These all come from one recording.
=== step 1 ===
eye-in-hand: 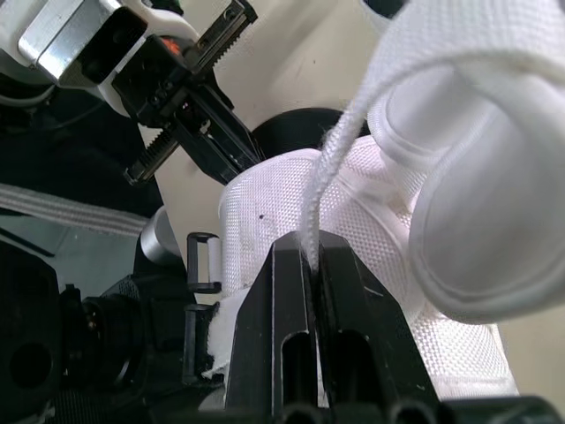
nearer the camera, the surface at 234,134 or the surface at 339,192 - the surface at 339,192
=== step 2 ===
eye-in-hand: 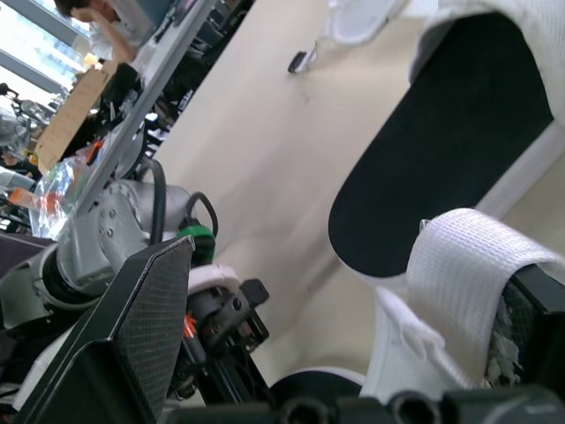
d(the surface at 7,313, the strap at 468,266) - 38.0 cm
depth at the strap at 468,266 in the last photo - 7.5 cm
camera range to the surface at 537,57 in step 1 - 6.5 cm
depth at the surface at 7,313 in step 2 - 30.7 cm
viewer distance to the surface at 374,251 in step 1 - 10.5 cm
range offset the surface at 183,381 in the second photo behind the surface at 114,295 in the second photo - 11.4 cm
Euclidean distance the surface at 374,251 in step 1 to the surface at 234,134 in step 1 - 9.8 cm
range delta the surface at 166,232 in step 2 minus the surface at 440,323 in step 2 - 13.6 cm
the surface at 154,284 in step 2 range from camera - 7.5 cm
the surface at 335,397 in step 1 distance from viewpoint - 6.2 cm
